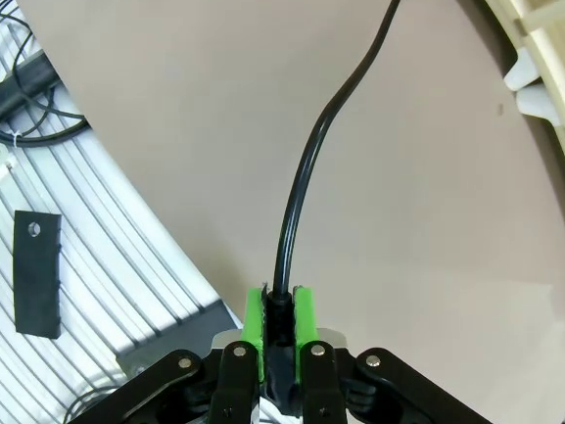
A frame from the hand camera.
* **the wooden shelf seen at (546,11) z-depth:** 236 mm.
* **pixel (42,240) range from camera:** 337 mm.
* **the brown mat seen at (205,88) range from camera:** 258 mm.
* **pixel (513,415) distance to camera:** 375 mm.
* **pixel (322,14) range from camera:** 282 mm.
* **pixel (423,161) vs pixel (189,310) nearer:** Pixel (423,161).
